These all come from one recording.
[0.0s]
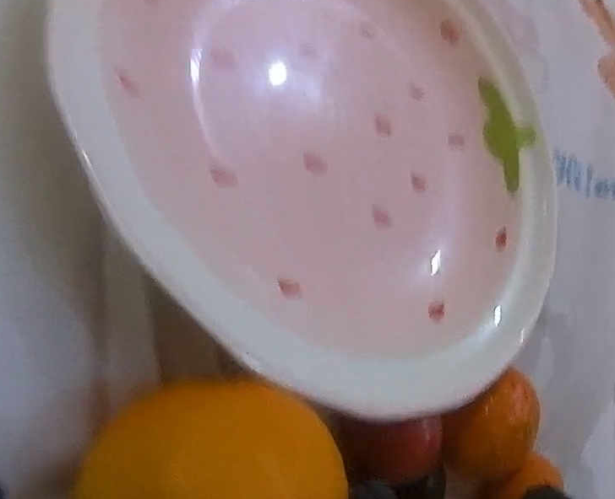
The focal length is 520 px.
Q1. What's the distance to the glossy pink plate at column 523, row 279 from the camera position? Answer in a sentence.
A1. From the lens, the glossy pink plate at column 523, row 279 is about 0.19 meters away.

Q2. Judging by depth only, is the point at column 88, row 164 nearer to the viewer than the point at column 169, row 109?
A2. Yes

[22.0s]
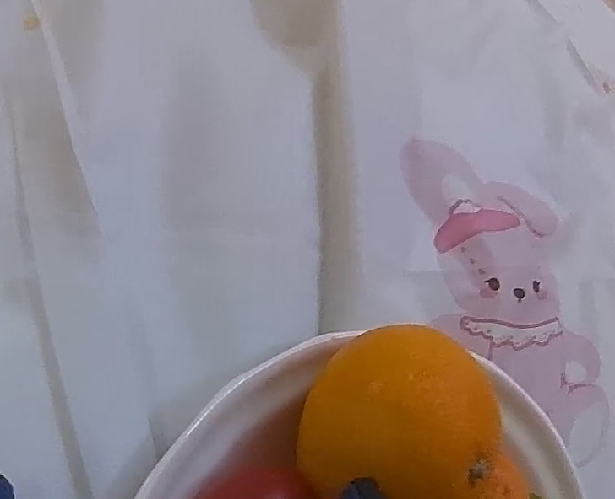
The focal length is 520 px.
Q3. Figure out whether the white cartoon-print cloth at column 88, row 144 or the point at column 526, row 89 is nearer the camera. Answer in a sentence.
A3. Comparing how far the point at column 526, row 89 and the white cartoon-print cloth at column 88, row 144 are from the camera, the nearer is the white cartoon-print cloth at column 88, row 144.

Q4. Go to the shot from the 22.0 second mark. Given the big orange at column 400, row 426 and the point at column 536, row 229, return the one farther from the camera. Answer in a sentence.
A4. Checking the big orange at column 400, row 426 against the point at column 536, row 229, the farther from the camera turns out to be the point at column 536, row 229.

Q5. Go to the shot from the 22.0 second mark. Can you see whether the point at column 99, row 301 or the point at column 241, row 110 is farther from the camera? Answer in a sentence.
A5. As for the point at column 99, row 301 and the point at column 241, row 110, the farther away is the point at column 241, row 110.

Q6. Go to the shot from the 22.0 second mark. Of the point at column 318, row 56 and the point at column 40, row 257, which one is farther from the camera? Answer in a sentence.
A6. Comparing how far the point at column 40, row 257 and the point at column 318, row 56 are from the camera, the farther is the point at column 318, row 56.

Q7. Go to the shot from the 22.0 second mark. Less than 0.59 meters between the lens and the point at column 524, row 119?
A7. Yes

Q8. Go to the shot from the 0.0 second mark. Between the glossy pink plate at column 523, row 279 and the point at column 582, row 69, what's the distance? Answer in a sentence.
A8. Taking depth into account, the glossy pink plate at column 523, row 279 and the point at column 582, row 69 are 0.17 meters apart.

